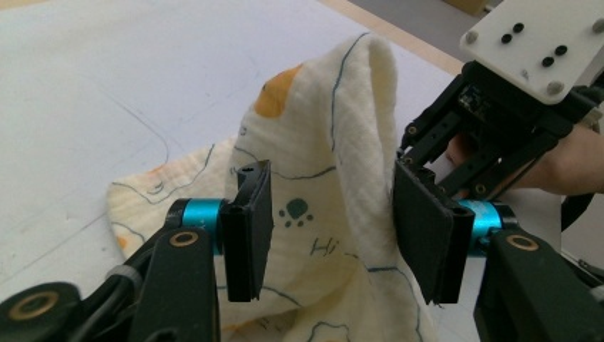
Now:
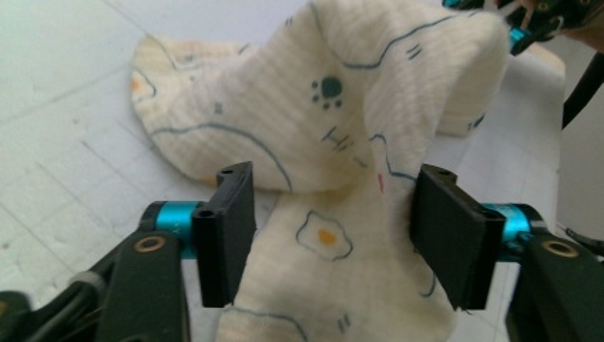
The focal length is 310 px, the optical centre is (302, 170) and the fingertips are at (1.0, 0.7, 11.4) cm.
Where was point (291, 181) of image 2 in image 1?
[297, 301]
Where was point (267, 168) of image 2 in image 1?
[273, 301]
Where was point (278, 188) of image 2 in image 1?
[289, 310]
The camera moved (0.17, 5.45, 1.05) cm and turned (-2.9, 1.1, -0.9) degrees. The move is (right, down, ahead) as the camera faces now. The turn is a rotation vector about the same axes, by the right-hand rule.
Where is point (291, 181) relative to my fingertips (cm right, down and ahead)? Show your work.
In image 1: (297, 301)
Lens distortion: small
Without the rotation = (297, 301) rotated by (2.9, -1.1, 0.9) degrees = (289, 283)
Parallax in y = 283 - 181 = 102 px
Pixels from centre = 283 - 170 = 113 px
Depth = (focal length * move down - pixels from centre * move ahead) / parallax = (310 * 5.45 - 113 * 1.05) / 102 = (1689.5 - 118.65) / 102 = 1570.85 / 102 = 15.4 cm
Right of the camera = (x - centre x) * depth / focal length = (291 - 302) * 15.4 / 310 = -0.5 cm
Down from the camera = (y - centre y) * depth / focal length = (181 - 170) * 15.4 / 310 = 0.5 cm
Offset = (right, down, depth) - fingertips = (-0.5, 0.5, 15.4) - (1.0, 0.7, 11.4) = (-1.5, -0.2, 4.0) cm
Between the fingers? no
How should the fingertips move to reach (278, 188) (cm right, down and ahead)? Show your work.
In image 1: (289, 310)
Lens distortion: small
Without the rotation = (289, 310) rotated by (2.9, -1.1, 0.9) degrees = (281, 291)
Parallax in y = 291 - 188 = 103 px
Pixels from centre = 291 - 170 = 121 px
Depth = (focal length * move down - pixels from centre * move ahead) / parallax = (310 * 5.45 - 121 * 1.05) / 103 = (1689.5 - 127.05) / 103 = 1562.45 / 103 = 15.2 cm
Right of the camera = (x - centre x) * depth / focal length = (278 - 302) * 15.2 / 310 = -1.2 cm
Down from the camera = (y - centre y) * depth / focal length = (188 - 170) * 15.2 / 310 = 0.9 cm
Offset = (right, down, depth) - fingertips = (-1.2, 0.9, 15.2) - (1.0, 0.7, 11.4) = (-2.2, 0.2, 3.8) cm
Between the fingers? no
